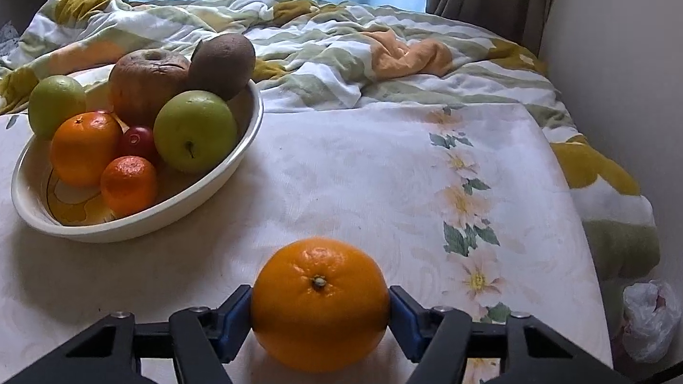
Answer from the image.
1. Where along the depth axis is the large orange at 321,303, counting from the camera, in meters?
Close to 0.111 meters.
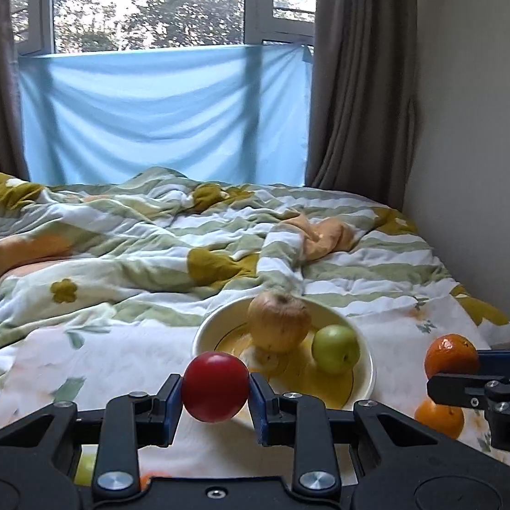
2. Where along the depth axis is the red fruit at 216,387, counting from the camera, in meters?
Close to 0.132 meters.
